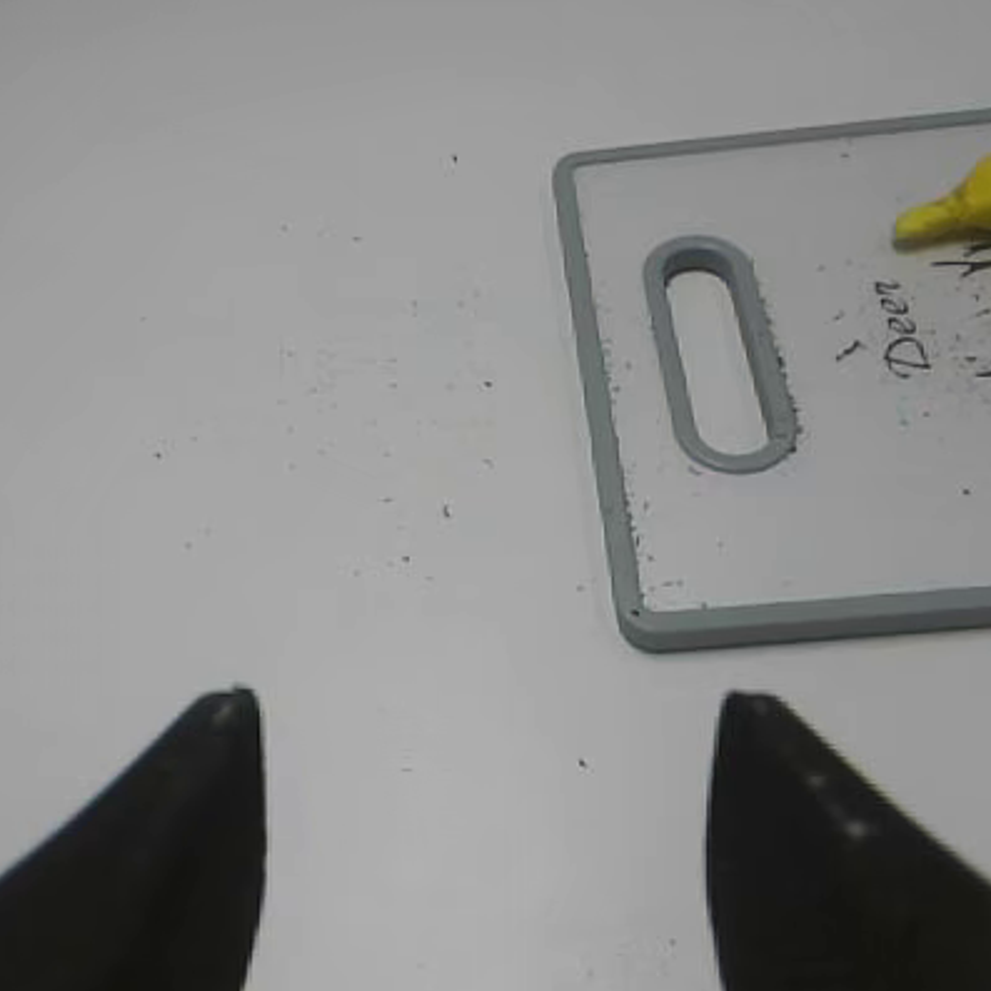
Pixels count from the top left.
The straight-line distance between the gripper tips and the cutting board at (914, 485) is 30.4 cm.
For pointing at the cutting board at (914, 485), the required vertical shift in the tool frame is down.
